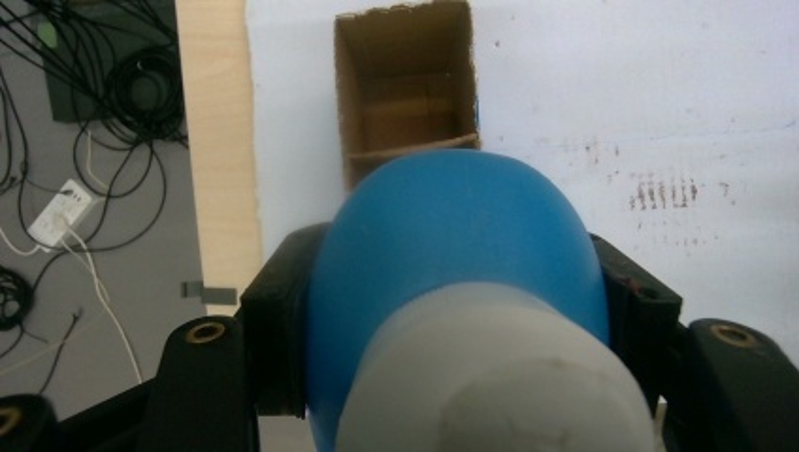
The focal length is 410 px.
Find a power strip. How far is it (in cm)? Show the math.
Location: (63, 213)
Edge pixels: (49, 203), (76, 227)
Span in the image = sqrt((76 - 49)**2 + (227 - 203)**2) = 36 px
Actual span ~ 10.2 cm
Depth = focal length * actual span / span in the image = 410 * 10.2 / 36 = 116.2 cm
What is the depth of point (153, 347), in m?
1.19
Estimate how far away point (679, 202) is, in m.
0.44
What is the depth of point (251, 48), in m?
0.46
